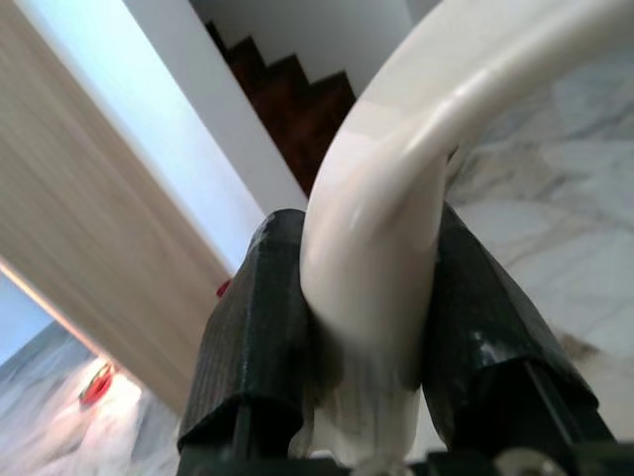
Prompt: Depth of point x=208, y=134 from the viewer? In inches, please. Return JSON.
Response: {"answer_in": 34.5}

Prompt: Could you estimate how far point x=575, y=323 is from the camera? In inches, please. Return JSON.
Response: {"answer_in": 34.1}

Prompt: Point x=177, y=64 — depth? In inches, please. Return JSON.
Response: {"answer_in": 32.8}

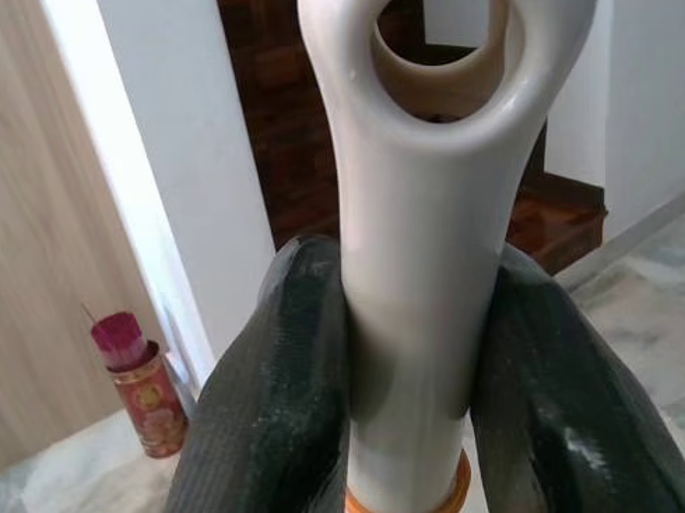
Prompt: Depth of point x=186, y=228 from the viewer? In inches, please. Return JSON.
Response: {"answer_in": 30.9}

Prompt: Could you estimate how far point x=193, y=7 is from the camera? In inches, please. Return JSON.
Response: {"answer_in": 26.8}

Prompt: Point x=133, y=330 — depth? In inches, please. Return JSON.
Response: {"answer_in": 40.8}

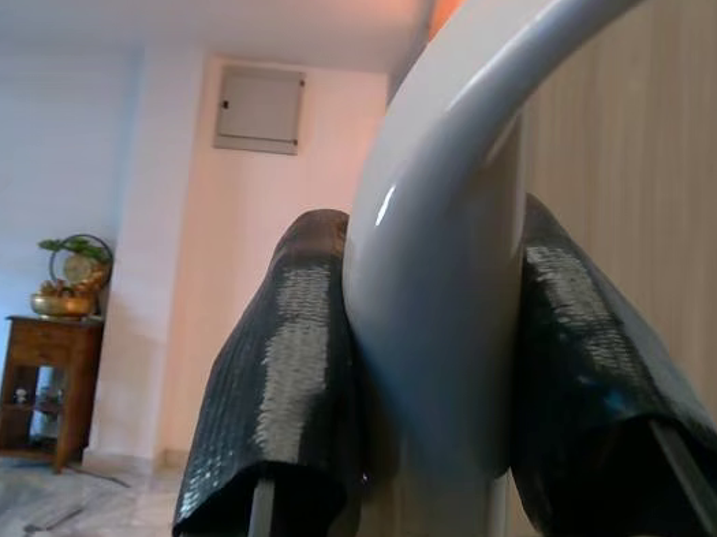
Prompt: Depth of point x=679, y=209 from the viewer? In inches, please. Return JSON.
Response: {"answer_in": 31.5}

Prompt: Could you estimate how far point x=713, y=238 is from the camera? In inches, please. Return JSON.
Response: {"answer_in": 31.5}

Prompt: Point x=376, y=286 — depth? In inches, please. Return JSON.
Response: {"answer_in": 2.4}

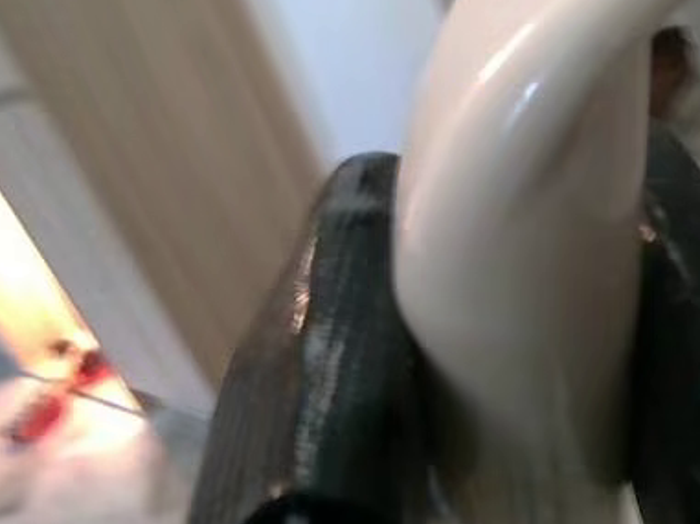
Prompt: Depth of point x=603, y=460 from the viewer? In inches, please. Return JSON.
Response: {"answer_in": 2.8}

Prompt: Could you estimate how far point x=627, y=445 is from the camera? In inches, please. Return JSON.
Response: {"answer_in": 2.8}

Prompt: Point x=590, y=370 — depth? In inches, please. Return JSON.
Response: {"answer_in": 2.5}

